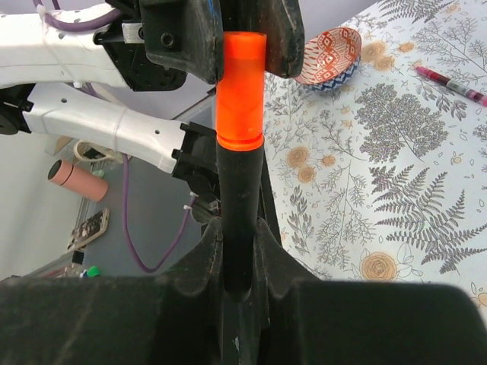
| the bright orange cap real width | 1.4 cm. |
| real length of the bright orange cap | 3.3 cm. |
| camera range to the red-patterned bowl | 51.7 cm. |
